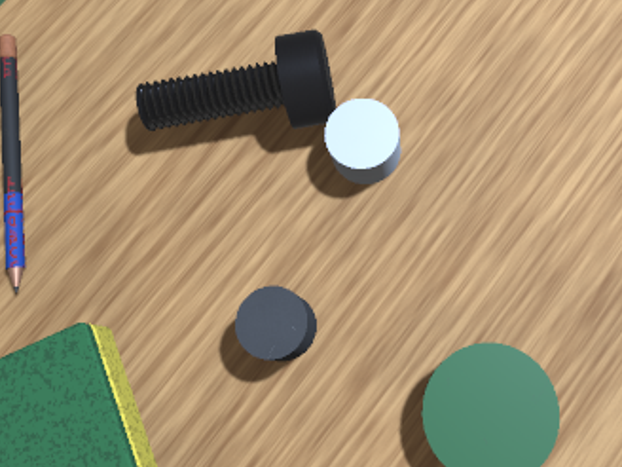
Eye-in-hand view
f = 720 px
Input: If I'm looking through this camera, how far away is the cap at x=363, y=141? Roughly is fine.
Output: Relative to the camera, the cap at x=363, y=141 sits at a depth of 279 mm.
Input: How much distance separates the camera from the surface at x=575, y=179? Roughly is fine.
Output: The camera sees the surface at x=575, y=179 at a depth of 287 mm.
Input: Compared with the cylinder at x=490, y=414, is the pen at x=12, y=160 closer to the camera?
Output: No.
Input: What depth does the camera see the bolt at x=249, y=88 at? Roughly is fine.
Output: Relative to the camera, the bolt at x=249, y=88 sits at a depth of 288 mm.
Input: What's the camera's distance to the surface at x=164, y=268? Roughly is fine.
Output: The surface at x=164, y=268 lies at roughly 306 mm from the camera.
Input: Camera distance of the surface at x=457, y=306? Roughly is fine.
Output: Along the camera's viewing axis, the surface at x=457, y=306 is 285 mm out.
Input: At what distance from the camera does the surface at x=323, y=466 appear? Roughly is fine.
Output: The picture puts the surface at x=323, y=466 at a depth of 281 mm.
